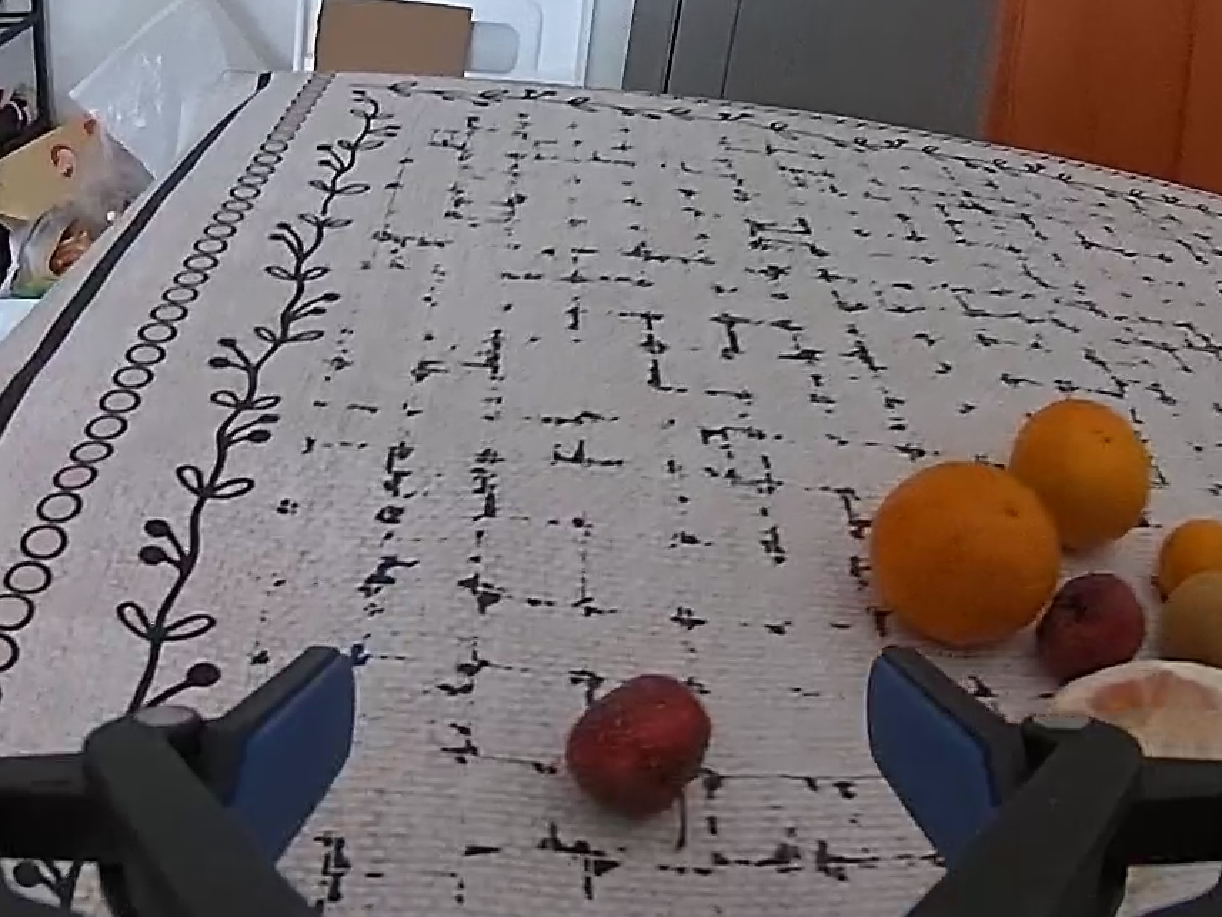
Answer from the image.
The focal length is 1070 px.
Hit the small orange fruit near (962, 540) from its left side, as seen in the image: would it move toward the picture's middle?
no
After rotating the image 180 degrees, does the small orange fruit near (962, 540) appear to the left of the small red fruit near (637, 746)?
yes
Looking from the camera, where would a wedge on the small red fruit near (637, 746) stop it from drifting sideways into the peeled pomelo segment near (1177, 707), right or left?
right
